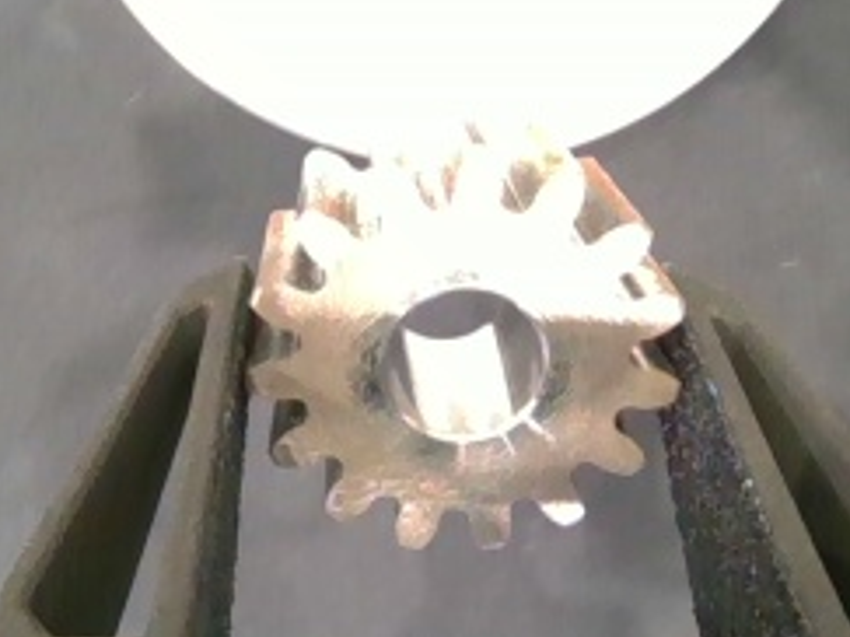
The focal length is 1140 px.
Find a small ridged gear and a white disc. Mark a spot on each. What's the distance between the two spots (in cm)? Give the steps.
Small ridged gear: pixel (498, 218), depth ≈ 10.2 cm
White disc: pixel (397, 5), depth ≈ 19.8 cm
Offset across the image ≈ 4.8 cm
Depth offset = 19.8 - 10.2 = 9.6 cm
Total distance = √(offset across the image² + depth offset²) = √(4.8² + 9.6²) = 10.7 cm
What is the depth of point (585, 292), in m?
0.105
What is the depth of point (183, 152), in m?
0.206
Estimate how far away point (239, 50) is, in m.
0.195
